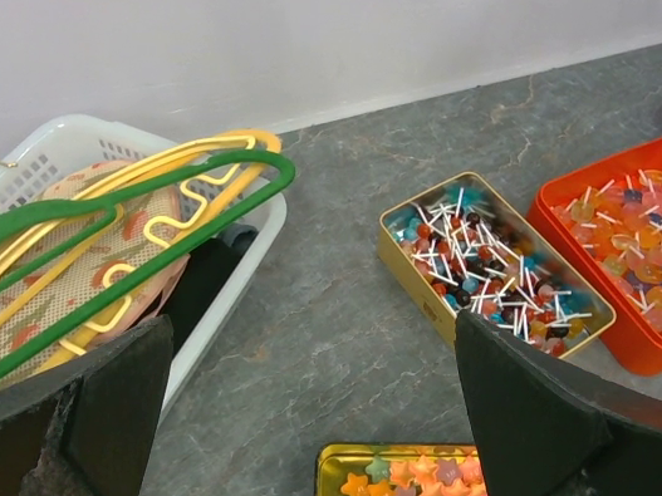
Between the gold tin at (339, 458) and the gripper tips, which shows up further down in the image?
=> the gold tin at (339, 458)
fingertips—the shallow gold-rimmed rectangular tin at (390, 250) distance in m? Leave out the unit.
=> 0.321
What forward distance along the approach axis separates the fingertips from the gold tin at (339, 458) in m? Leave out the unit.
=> 0.049
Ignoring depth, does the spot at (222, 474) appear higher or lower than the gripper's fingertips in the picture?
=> lower
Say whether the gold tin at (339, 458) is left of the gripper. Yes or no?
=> no
